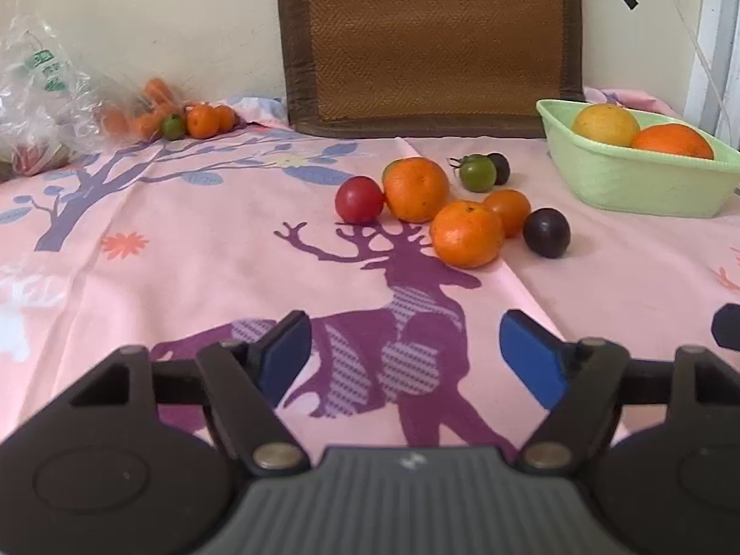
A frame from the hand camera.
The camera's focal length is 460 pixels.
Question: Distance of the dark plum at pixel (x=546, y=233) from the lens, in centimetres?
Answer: 25.5 centimetres

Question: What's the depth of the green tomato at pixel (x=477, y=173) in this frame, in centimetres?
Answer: 33.6 centimetres

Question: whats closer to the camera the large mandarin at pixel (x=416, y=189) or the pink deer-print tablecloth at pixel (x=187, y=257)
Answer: the pink deer-print tablecloth

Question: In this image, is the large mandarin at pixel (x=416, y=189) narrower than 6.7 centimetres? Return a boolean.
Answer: true

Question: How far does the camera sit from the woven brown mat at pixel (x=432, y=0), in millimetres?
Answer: 511 millimetres

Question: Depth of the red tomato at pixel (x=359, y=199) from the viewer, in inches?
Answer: 10.9 inches

